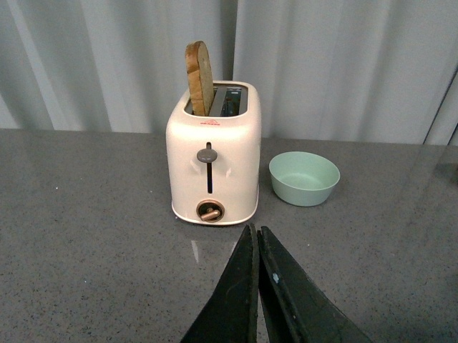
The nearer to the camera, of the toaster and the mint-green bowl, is the toaster.
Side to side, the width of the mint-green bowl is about 11 cm.
